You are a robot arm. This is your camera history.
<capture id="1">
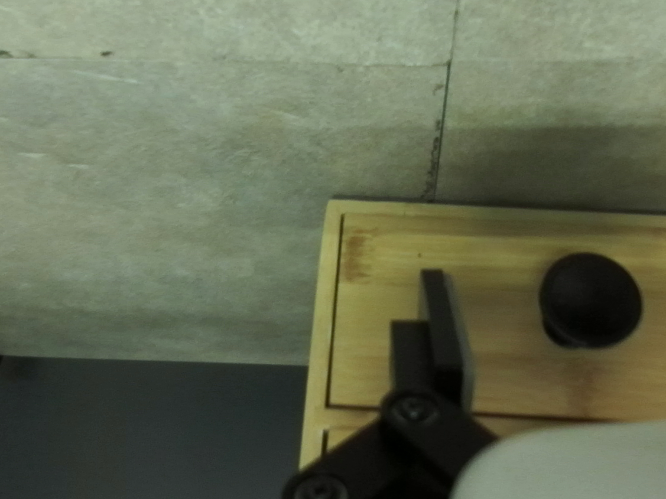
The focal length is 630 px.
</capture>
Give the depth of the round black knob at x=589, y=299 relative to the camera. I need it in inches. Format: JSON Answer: {"estimate_in": 7.5}
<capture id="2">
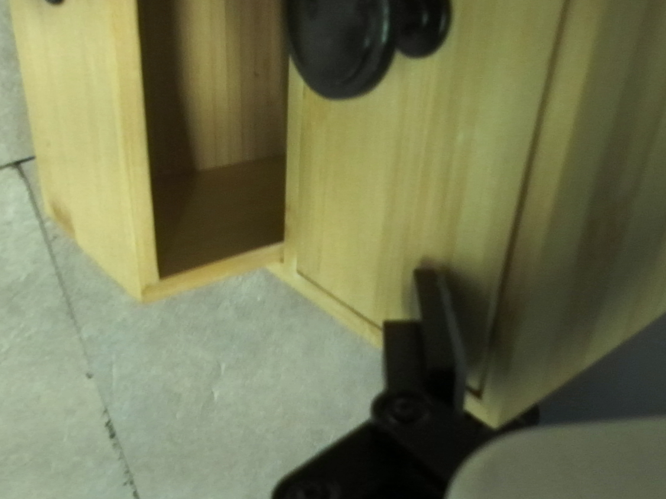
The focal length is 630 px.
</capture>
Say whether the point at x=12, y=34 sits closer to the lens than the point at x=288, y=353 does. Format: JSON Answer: {"estimate": true}
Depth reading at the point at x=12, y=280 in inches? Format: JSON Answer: {"estimate_in": 8.9}
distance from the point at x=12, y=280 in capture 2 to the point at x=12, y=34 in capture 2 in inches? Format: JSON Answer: {"estimate_in": 3.2}
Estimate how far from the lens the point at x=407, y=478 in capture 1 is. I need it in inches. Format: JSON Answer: {"estimate_in": 3.9}
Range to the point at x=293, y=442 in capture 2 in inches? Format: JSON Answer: {"estimate_in": 14.7}
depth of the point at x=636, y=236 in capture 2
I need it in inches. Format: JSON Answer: {"estimate_in": 6.0}
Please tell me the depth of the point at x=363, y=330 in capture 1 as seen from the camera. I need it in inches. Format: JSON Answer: {"estimate_in": 8.1}
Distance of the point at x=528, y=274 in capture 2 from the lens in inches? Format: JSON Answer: {"estimate_in": 5.0}
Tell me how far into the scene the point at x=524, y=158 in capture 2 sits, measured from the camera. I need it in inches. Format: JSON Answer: {"estimate_in": 4.6}
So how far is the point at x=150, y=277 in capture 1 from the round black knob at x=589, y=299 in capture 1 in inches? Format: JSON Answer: {"estimate_in": 8.5}
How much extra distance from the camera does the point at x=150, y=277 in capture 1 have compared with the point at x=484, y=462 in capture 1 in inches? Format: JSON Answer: {"estimate_in": 9.7}
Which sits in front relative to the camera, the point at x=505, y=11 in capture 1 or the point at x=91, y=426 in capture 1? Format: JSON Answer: {"estimate": "point at x=505, y=11 in capture 1"}
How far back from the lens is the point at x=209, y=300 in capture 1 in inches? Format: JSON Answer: {"estimate_in": 13.6}
